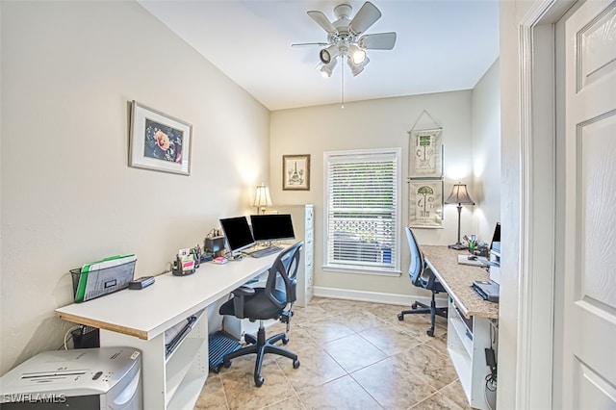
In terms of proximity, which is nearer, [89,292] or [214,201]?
[89,292]

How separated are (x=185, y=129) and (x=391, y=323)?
2825 millimetres

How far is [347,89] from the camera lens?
10.1 ft

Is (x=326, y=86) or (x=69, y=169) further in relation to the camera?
(x=326, y=86)

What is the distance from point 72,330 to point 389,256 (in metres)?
3.12

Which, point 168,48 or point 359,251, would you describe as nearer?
point 168,48

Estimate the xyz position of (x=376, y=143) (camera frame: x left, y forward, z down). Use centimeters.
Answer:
(-92, 341, -82)

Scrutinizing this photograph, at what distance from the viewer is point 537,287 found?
978 mm

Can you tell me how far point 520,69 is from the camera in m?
1.04

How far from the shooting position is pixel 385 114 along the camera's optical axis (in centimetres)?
337

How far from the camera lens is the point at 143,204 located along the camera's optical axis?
1814 mm

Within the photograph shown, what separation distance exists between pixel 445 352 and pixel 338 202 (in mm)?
2071

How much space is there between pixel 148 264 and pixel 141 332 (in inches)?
34.6

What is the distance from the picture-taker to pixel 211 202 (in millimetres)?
2562

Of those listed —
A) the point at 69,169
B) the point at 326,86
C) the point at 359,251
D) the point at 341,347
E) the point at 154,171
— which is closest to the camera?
the point at 69,169

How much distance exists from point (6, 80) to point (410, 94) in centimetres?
349

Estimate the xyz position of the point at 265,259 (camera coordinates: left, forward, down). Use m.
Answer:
(0.41, 2.45, 0.52)

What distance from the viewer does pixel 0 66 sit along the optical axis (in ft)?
3.64

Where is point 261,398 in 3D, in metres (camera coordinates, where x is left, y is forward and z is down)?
(0.32, 1.72, 1.31)

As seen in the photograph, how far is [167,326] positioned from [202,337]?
2.54 ft

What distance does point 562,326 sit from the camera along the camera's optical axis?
36.9 inches

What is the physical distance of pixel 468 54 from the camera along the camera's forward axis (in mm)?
2361

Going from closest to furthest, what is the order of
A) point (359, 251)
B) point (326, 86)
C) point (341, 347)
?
point (341, 347)
point (326, 86)
point (359, 251)
